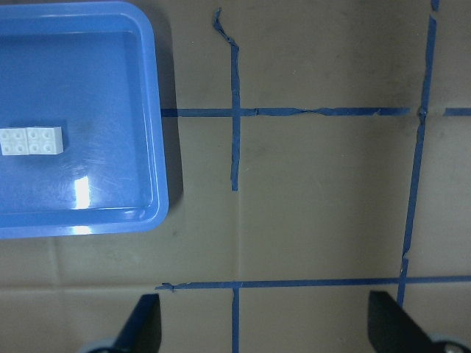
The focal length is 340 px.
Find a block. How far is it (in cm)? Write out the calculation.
Pixel: (13, 140)
Endpoints: (13, 128), (14, 154)
Size in the image = √((14 - 13)² + (154 - 128)²) = 26 px
True size ≈ 3.2 cm
Depth = focal length · true size / size in the image = 340 · 3.2 / 26 = 41.8 cm
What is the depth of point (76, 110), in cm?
41.7
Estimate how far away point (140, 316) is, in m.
0.123
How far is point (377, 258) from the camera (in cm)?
47.8
